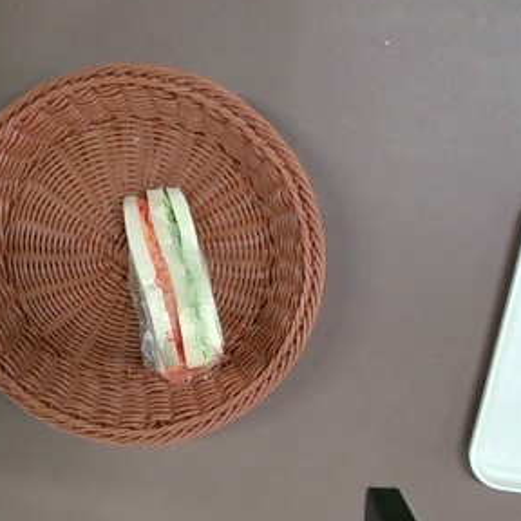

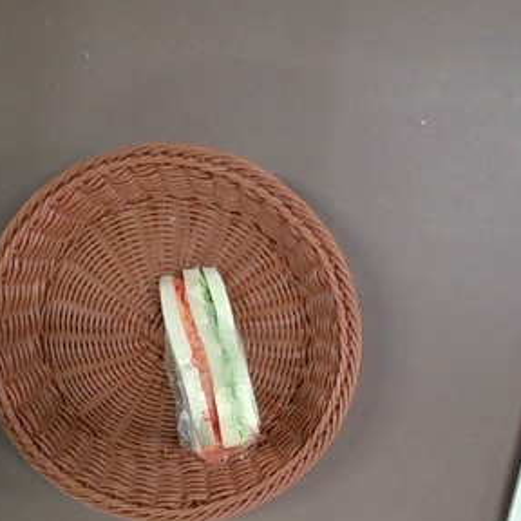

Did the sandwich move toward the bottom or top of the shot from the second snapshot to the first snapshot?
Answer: Top.
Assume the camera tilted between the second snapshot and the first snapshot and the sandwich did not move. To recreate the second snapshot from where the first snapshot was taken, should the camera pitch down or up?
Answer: Up.
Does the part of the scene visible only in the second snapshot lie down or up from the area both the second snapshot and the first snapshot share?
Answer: Up.
